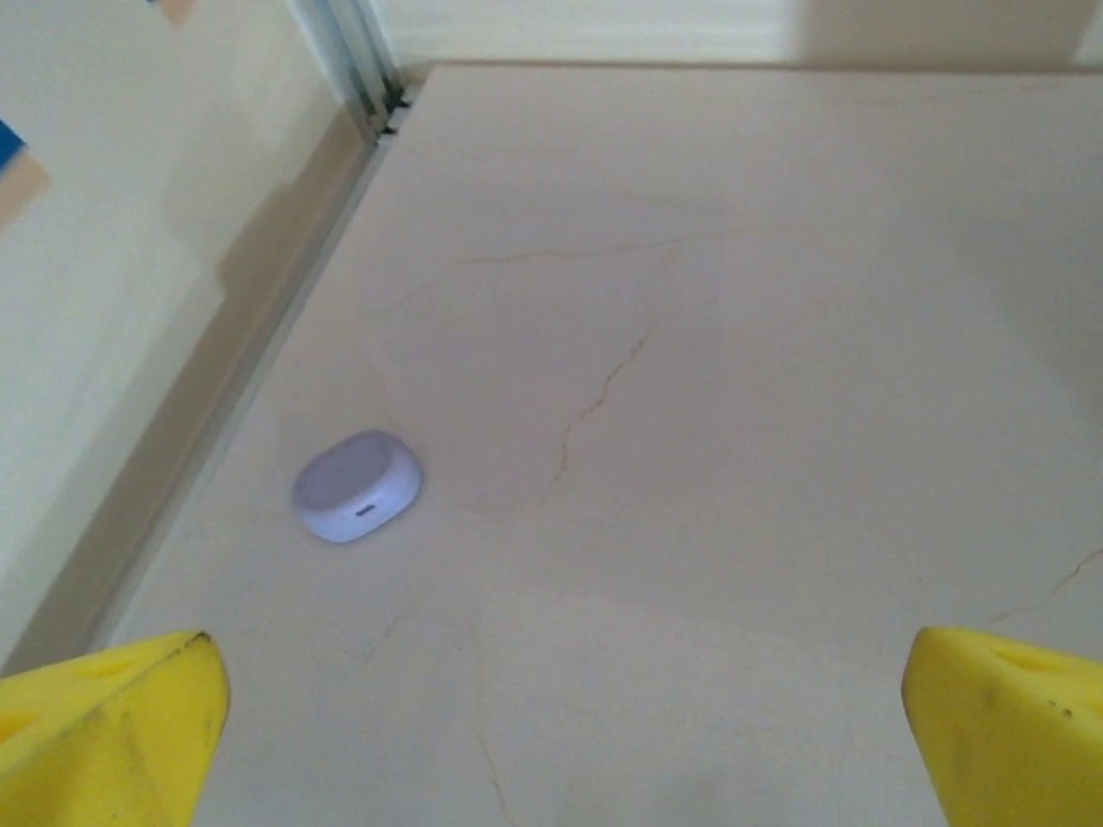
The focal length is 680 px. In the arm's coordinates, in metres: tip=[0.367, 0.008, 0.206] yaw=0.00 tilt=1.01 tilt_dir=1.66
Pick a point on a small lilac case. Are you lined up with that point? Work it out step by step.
Small lilac case: at (357, 486)
Where the gripper would land if lowered straight down: (634, 769)
Error right in the picture ≈ -0.117 m
Error up in the picture ≈ 0.115 m
Picture right, in the arm's axes = (cos(yaw), sin(yaw)) = (cos(0.00), sin(0.00)) = (1.000, 0.000)
Picture up, in the arm's axes = (-sin(yaw), cos(yaw)) = (0.000, 1.000)
Move = error right × picture right + error up × picture up = -0.117 × (1.000, 0.000) + 0.115 × (0.000, 1.000) = (-0.117, 0.115) m
New position = tip + move = (0.367, 0.008) + (-0.117, 0.115) = (0.250, 0.123) m
Distance to move = √((-0.117)² + 0.115²) = 0.164 m
Lined up (within 0.02 m)? 0.164 ≥ 0.02, so no
